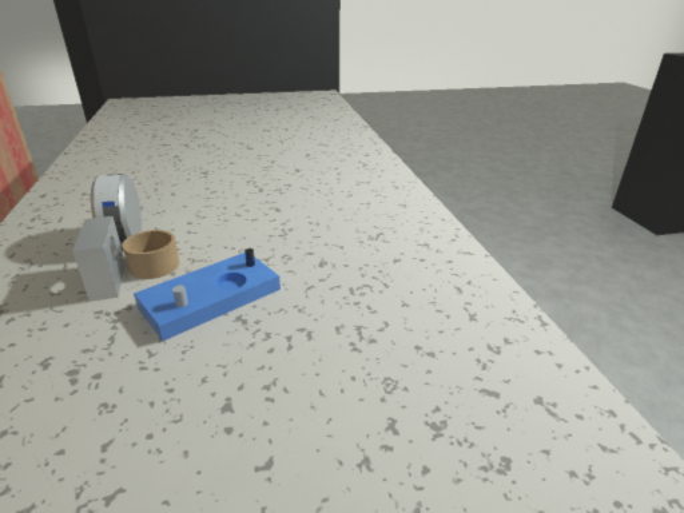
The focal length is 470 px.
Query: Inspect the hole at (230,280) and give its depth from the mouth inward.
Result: approximately 0.9 cm
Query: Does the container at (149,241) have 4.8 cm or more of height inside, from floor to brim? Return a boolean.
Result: false
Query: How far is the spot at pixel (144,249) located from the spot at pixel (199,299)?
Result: approximately 14.1 cm
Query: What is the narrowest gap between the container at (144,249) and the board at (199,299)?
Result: approximately 3.8 cm
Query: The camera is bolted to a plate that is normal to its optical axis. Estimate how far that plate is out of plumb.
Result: approximately 31°
